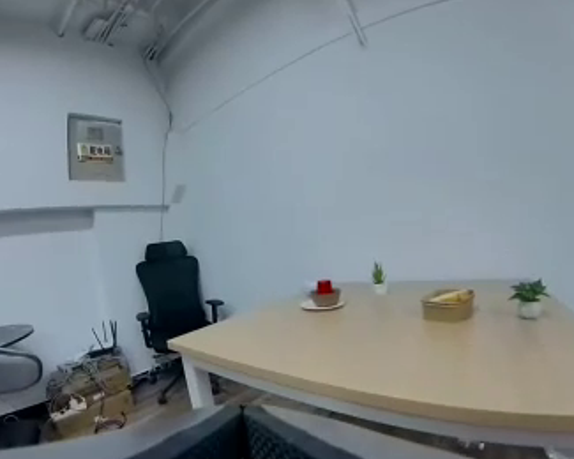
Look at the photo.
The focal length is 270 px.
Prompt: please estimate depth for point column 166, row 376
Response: 1.79 m

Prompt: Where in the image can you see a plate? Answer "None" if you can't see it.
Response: column 311, row 306

